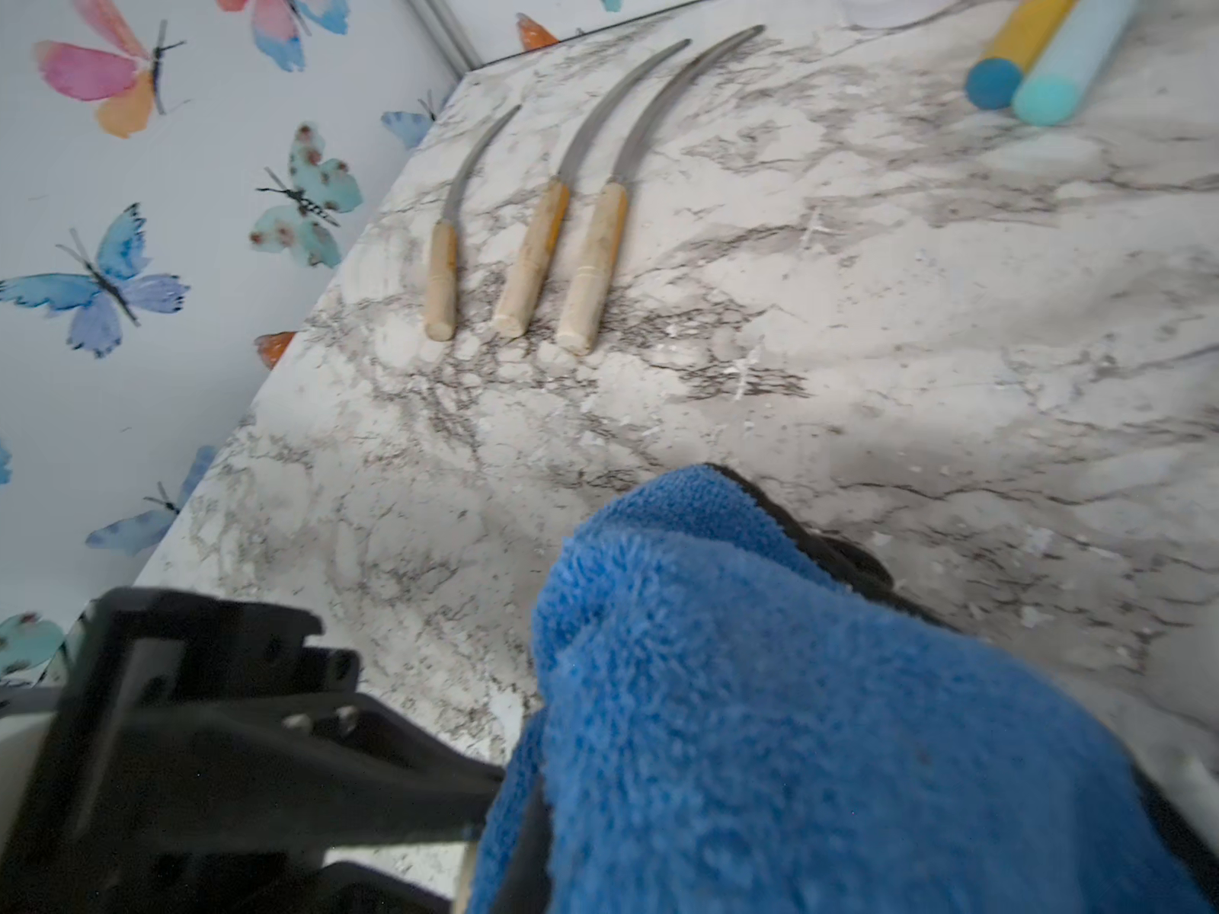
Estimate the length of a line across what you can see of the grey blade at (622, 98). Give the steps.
Physical span ≈ 13.9 cm
Endpoints: (558, 177), (662, 50)
Span in pixels = √((662 - 558)² + (177 - 50)²) = 164 px
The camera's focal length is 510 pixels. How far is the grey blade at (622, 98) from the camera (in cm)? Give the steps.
Depth = focal length · physical span / span in pixels = 510 · 13.9 / 164 = 43.2 cm
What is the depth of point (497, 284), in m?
0.41
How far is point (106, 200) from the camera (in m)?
0.47
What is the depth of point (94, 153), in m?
0.46
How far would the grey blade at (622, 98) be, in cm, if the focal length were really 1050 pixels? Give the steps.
Depth = focal length · physical span / span in pixels = 1050 · 13.9 / 164 = 89.0 cm
